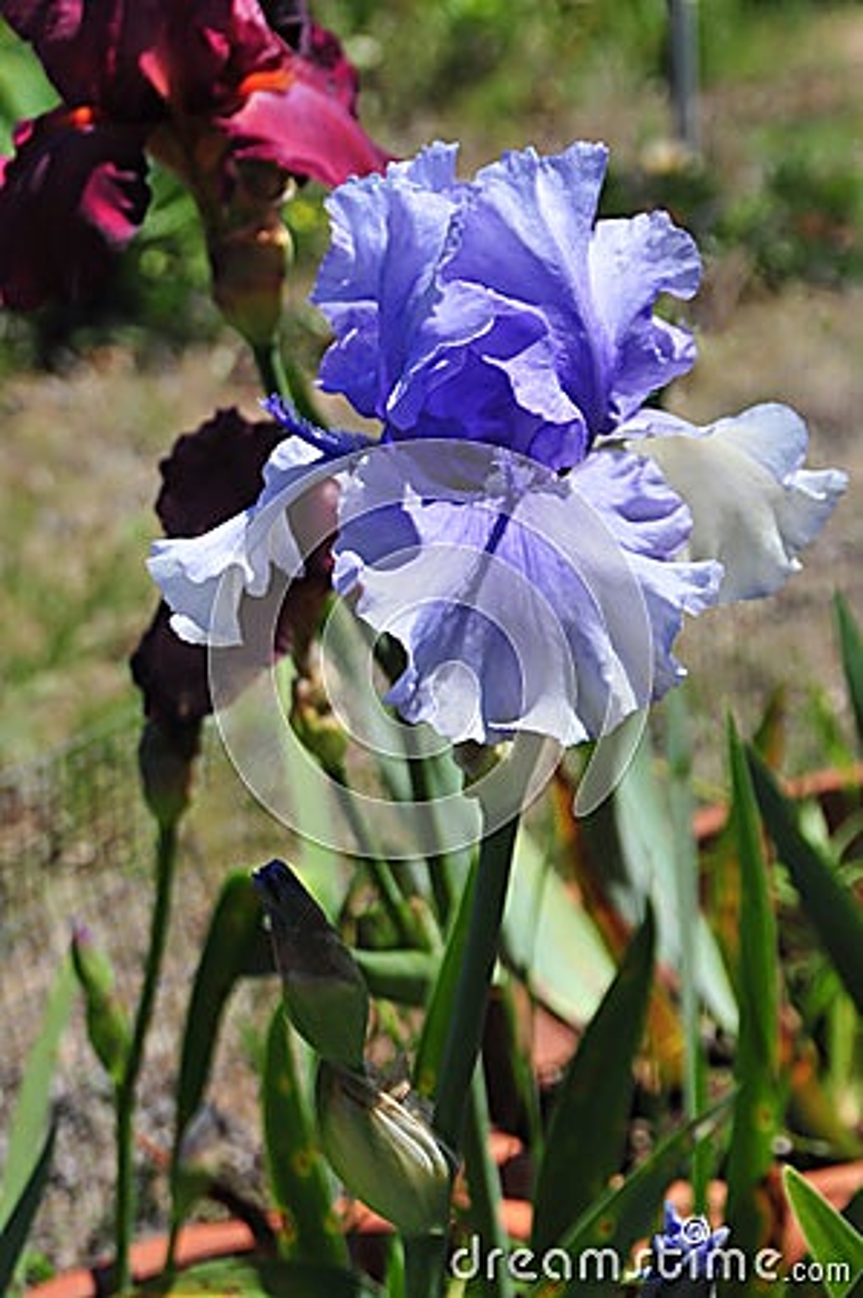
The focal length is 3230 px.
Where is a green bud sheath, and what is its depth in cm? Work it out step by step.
Pixel: (382, 1152)
Edges: (318, 1071), (443, 1230)
Span in pixels = √((443 - 318)² + (1230 - 1071)²) = 202 px
Actual span ≈ 4.2 cm
Distance from the camera = focal length × actual span / span in pixels = 3230 × 4.2 / 202 = 67.2 cm
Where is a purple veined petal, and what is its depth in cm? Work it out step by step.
Pixel: (512, 589)
Edges: (342, 509), (676, 667)
Span in pixels = √((676 - 342)² + (667 - 509)²) = 369 px
Actual span ≈ 7.3 cm
Distance from the camera = focal length × actual span / span in pixels = 3230 × 7.3 / 369 = 63.9 cm
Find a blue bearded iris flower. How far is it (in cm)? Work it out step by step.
Pixel: (515, 457)
Edges: (445, 145), (567, 739)
Span in pixels = √((567 - 445)² + (739 - 145)²) = 606 px
Actual span ≈ 12.4 cm
Distance from the camera = focal length × actual span / span in pixels = 3230 × 12.4 / 606 = 66.1 cm
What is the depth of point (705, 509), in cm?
70.6
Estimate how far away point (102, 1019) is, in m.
0.87
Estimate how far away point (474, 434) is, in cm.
66.7
